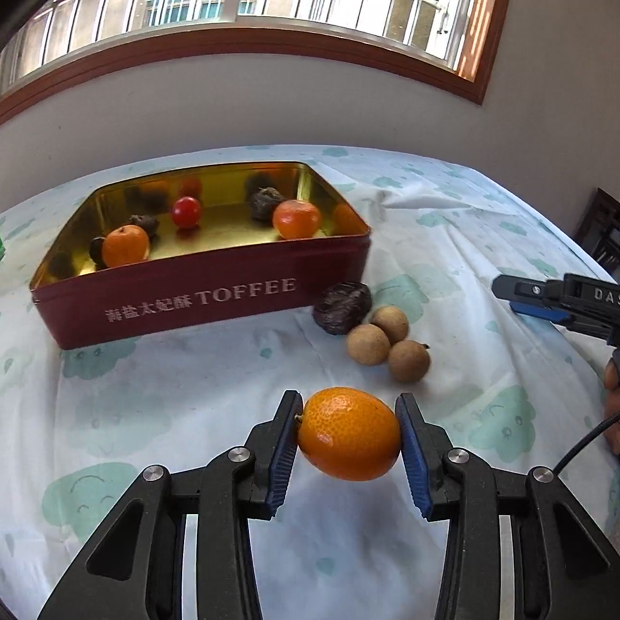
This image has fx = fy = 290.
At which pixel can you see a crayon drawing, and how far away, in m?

The camera can't see the crayon drawing from here.

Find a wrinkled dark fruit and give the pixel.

343,307

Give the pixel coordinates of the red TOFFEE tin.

202,300

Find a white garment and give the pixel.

No white garment in view, so I can't say.

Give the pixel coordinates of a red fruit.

186,211

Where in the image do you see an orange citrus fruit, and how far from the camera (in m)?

349,434, 0.09 meters

